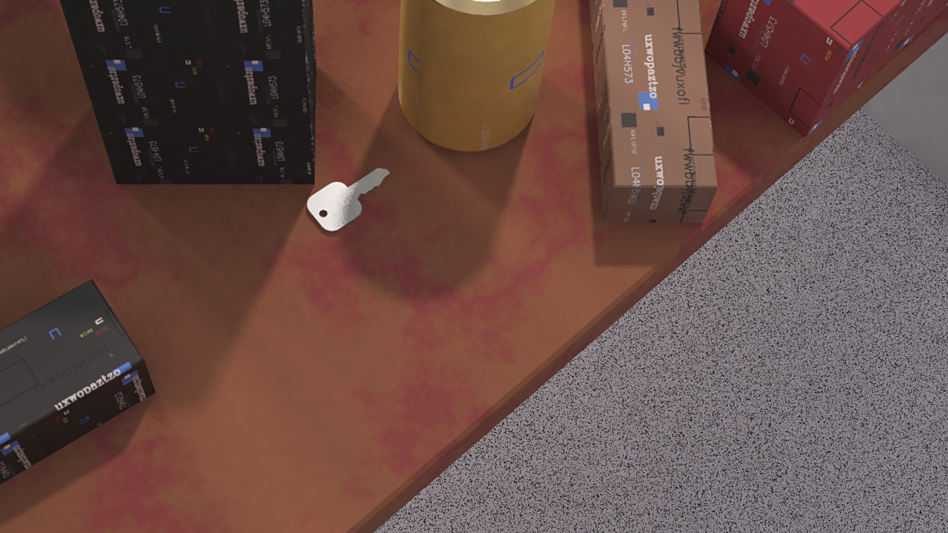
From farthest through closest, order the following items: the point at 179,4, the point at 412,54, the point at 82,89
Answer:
the point at 82,89, the point at 412,54, the point at 179,4

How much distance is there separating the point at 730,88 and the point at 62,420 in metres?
0.348

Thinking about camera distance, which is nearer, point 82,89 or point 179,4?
point 179,4

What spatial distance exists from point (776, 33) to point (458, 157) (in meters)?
0.156

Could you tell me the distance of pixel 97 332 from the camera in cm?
66.3

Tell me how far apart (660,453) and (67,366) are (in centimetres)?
90.9

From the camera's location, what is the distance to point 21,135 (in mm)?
744

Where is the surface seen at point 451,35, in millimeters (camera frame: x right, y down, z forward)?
(-9, -95, 663)

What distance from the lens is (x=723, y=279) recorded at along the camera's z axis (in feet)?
5.146

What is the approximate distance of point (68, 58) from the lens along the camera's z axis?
2.503ft

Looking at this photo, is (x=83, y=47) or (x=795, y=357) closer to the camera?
(x=83, y=47)

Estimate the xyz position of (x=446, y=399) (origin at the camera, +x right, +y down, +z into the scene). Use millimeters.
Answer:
(-12, 58, 702)

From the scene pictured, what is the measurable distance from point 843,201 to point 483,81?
98.9 cm

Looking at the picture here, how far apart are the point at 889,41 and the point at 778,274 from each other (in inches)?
32.91

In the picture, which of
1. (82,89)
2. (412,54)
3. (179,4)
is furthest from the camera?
(82,89)

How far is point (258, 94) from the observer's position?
667 millimetres

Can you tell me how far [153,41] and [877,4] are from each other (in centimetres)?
31.3

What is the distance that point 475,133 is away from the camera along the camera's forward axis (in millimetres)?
734

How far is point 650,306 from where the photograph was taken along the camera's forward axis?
5.092 feet

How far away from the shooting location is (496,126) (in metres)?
0.732

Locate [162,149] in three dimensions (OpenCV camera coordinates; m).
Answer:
(-0.137, -0.052, 0.707)

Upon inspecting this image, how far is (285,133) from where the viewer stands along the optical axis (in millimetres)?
698

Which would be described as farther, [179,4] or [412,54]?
[412,54]
